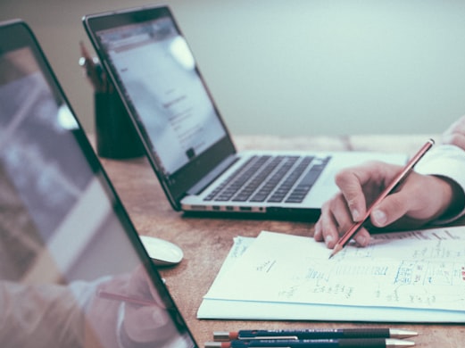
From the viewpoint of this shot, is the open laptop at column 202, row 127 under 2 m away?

Yes.

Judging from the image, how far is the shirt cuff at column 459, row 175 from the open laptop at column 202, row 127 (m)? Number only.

0.299

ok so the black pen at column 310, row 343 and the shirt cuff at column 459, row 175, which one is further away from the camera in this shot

shirt cuff

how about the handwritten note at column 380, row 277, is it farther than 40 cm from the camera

Yes.

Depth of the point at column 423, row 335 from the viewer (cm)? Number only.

65.0

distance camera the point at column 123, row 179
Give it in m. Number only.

1.021

